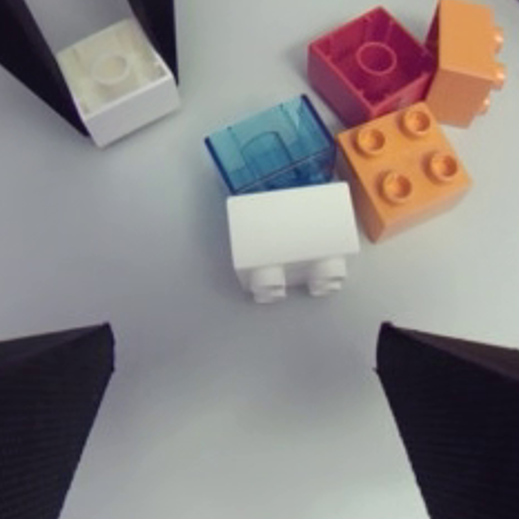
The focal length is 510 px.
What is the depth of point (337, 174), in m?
0.156
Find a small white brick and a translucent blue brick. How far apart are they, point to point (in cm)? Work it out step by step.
Small white brick: at (288, 223), depth: about 12.7 cm
Translucent blue brick: at (275, 152), depth: about 14.6 cm
Offset across the image: about 2.0 cm
Depth offset = 14.6 - 12.7 = 1.9 cm
Distance = sqrt(offset across the image^2 + depth offset^2) = sqrt(2.0^2 + 1.9^2) = 2.8 cm
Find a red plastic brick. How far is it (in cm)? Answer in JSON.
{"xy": [368, 63], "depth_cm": 16.1}
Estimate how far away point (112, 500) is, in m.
0.132
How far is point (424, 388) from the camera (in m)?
0.085
